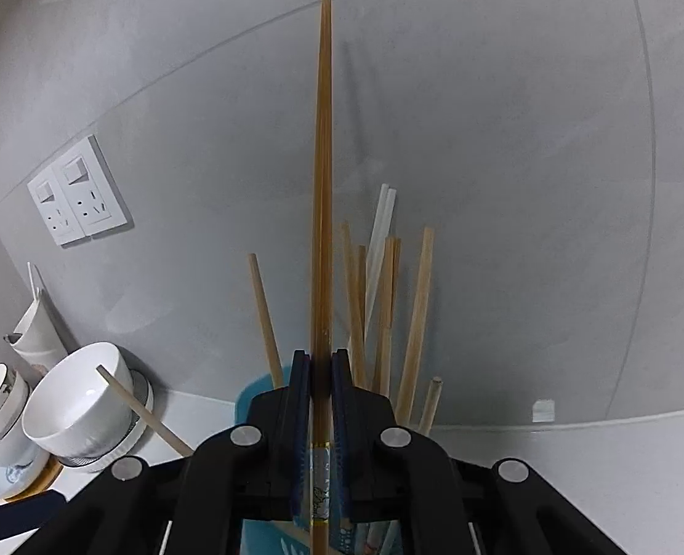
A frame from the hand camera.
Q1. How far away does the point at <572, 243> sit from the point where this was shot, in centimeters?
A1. 18.3 cm

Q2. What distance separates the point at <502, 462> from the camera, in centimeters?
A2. 7.1 cm

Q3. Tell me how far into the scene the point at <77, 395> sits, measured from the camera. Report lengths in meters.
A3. 0.427 m

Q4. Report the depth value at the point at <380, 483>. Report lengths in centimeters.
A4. 7.1 cm

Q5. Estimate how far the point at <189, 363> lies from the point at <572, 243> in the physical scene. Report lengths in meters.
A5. 0.380 m

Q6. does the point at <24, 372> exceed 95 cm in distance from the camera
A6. no

